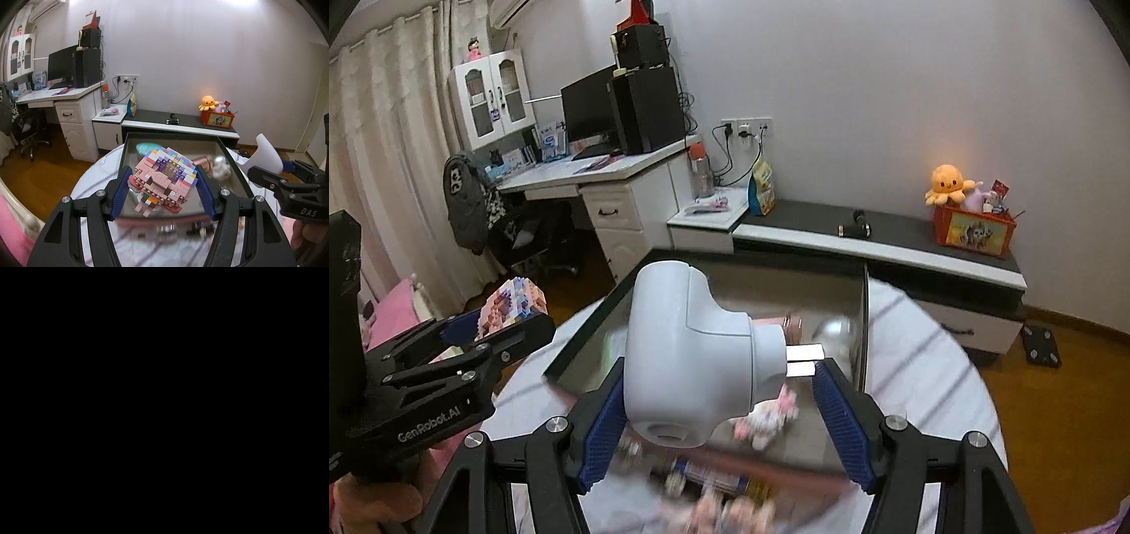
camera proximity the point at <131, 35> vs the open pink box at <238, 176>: open pink box at <238, 176>
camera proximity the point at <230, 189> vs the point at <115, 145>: point at <230, 189>
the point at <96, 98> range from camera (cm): 109
